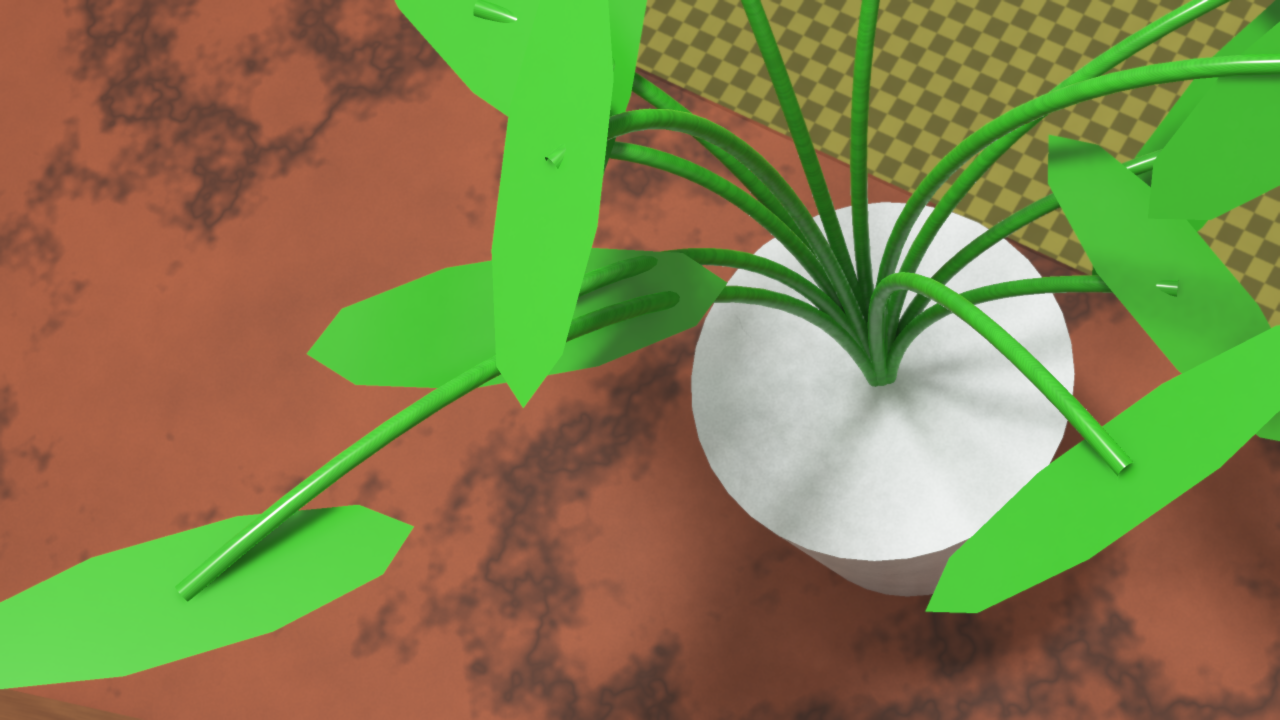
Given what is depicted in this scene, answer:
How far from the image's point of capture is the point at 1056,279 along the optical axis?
1.713ft

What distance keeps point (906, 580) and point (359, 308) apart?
23.2 centimetres

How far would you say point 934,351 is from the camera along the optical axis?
607 millimetres

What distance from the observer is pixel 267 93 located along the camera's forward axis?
31.25 inches

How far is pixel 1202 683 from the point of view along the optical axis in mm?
653

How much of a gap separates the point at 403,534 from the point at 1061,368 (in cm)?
22.9

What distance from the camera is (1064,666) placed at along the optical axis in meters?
0.66

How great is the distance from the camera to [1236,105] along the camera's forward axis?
0.42m

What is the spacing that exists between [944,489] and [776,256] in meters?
0.08

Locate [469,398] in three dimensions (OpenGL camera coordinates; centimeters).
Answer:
(-5.7, -1.3, -73.4)

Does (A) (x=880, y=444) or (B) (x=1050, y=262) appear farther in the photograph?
(B) (x=1050, y=262)

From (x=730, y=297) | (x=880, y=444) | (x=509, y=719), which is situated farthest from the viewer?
(x=509, y=719)

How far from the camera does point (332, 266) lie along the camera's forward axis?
763mm

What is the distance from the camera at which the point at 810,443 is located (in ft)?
1.98

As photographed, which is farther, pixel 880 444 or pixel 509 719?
pixel 509 719

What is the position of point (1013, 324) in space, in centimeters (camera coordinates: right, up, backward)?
(10.2, 1.0, -60.5)

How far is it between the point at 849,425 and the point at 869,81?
0.14 m

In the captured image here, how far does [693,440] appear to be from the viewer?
713 mm

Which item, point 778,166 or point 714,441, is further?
point 778,166

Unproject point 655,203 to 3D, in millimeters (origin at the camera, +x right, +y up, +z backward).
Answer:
(5, 53, -747)

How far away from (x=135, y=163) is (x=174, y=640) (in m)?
0.40

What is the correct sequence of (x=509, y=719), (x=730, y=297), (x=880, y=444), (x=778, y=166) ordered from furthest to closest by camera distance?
(x=778, y=166)
(x=509, y=719)
(x=880, y=444)
(x=730, y=297)

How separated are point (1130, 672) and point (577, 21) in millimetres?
330
